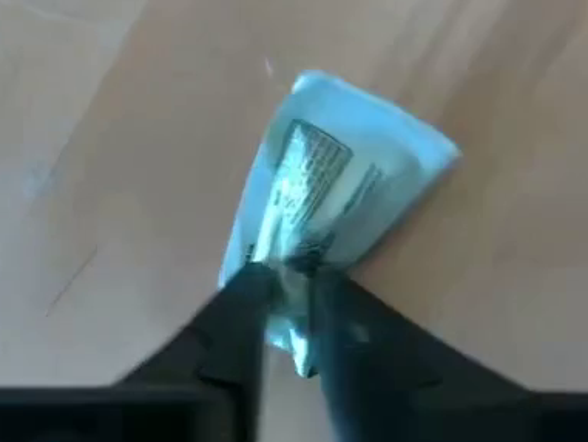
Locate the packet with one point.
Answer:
(331, 186)
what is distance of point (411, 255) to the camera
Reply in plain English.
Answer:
Maybe 0.106m.
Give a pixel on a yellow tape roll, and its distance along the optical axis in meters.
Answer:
I can't find the yellow tape roll in this picture.
